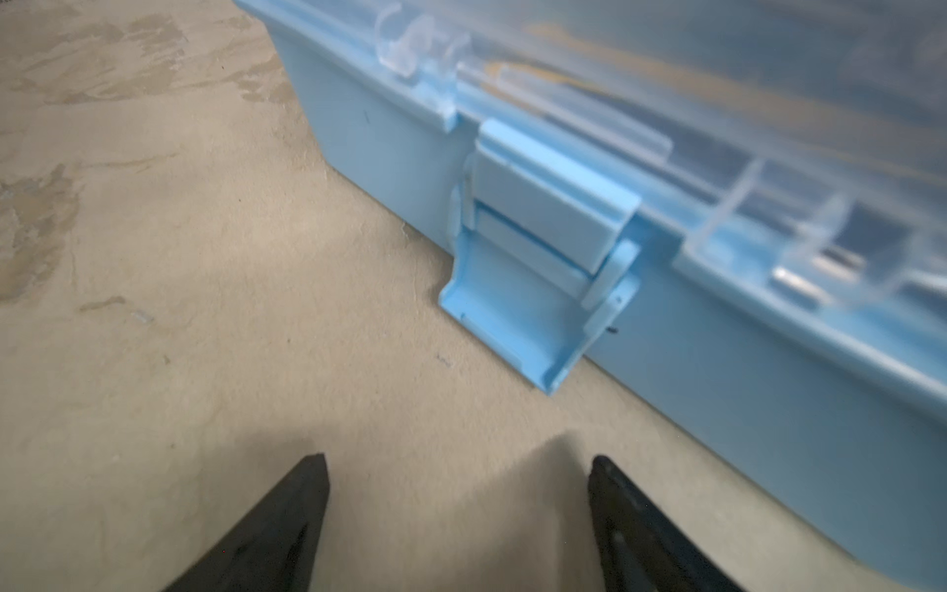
how far r the fingers from the blue latch at pixel column 543, row 240 I estimate 0.067 meters.
